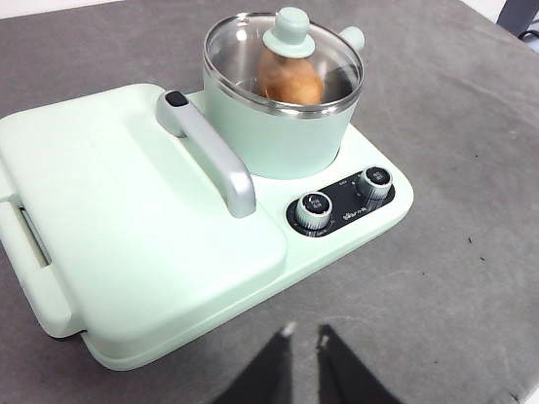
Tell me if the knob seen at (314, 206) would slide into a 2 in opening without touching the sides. yes
